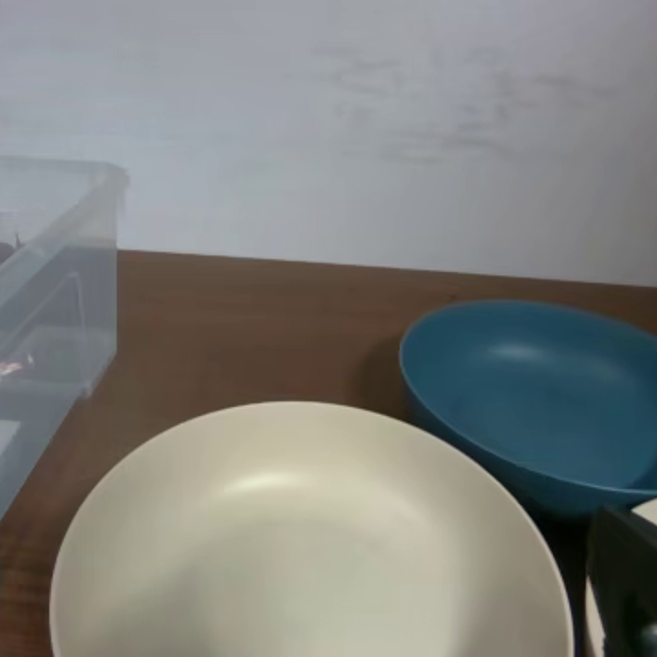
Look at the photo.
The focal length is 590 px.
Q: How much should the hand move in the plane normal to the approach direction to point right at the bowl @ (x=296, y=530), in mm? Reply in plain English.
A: Aligning the claw with the bowl @ (x=296, y=530) in the gripper frame takes 9 mm to the right and 153 mm down.
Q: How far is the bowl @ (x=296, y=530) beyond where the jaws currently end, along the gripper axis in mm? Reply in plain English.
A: Projected onto the approach axis, the distance from the fingertips to the bowl @ (x=296, y=530) comes to 164 mm.
